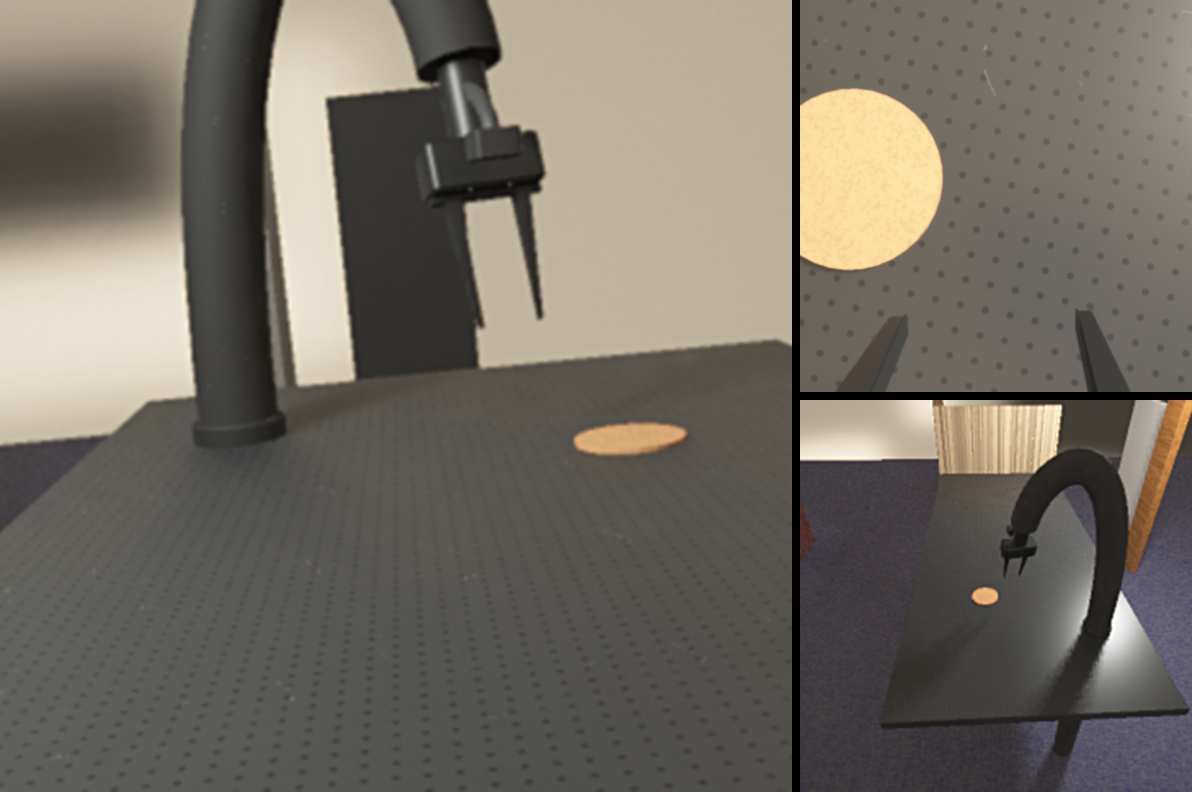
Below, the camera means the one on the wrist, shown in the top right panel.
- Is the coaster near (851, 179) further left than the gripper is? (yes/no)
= yes
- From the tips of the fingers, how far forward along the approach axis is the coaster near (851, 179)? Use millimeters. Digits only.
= 109
